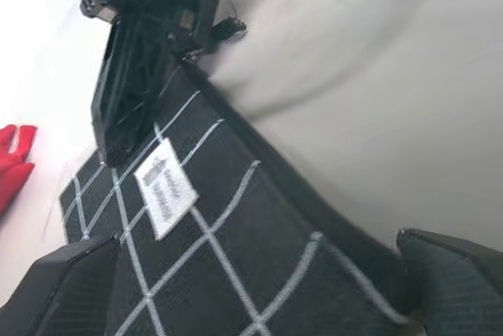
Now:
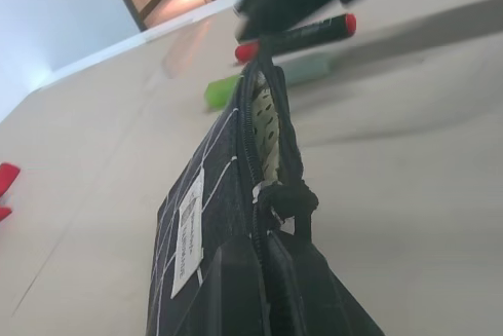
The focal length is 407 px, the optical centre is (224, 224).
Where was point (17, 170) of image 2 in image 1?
[35, 129]
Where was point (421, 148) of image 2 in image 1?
out of view
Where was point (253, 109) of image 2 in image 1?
moved
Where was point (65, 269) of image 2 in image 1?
hidden
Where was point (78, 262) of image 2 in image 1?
hidden
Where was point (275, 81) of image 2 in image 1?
moved
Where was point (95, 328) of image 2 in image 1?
hidden
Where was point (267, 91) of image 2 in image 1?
moved
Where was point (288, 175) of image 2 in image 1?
on the gripper
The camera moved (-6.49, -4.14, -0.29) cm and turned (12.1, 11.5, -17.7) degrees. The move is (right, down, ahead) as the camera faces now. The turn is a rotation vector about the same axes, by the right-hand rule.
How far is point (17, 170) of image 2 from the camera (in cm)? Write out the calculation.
In image 1: (35, 129)
Lens distortion: small
Without the rotation = (35, 129) rotated by (-12.1, -11.5, 17.7) degrees = (-34, 141)
Parallax in x = -34 - 17 = -51 px
Pixels from centre = -34 - 224 = -258 px
Depth = (focal length * move right - pixels from centre * move ahead) / parallax = (407 * (-6.49) - (-258) * (-0.29)) / (-51) = (-2641.43 - 74.82) / (-51) = -2716.25 / (-51) = 53.3 cm
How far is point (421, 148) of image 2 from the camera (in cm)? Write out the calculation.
In image 1: out of view, so can't triangulate
Depth ~ 23.1 cm
